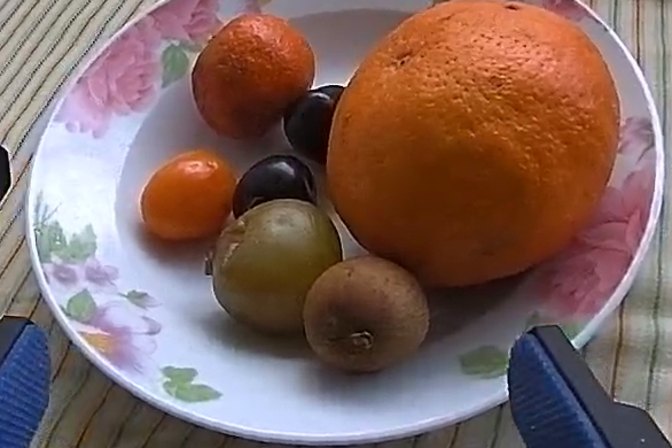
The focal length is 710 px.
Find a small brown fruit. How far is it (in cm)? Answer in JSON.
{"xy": [368, 308], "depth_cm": 14.1}
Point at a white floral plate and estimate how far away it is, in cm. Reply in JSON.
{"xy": [139, 308], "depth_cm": 17.4}
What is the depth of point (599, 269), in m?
0.148
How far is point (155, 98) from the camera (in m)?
0.232
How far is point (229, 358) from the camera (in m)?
0.162
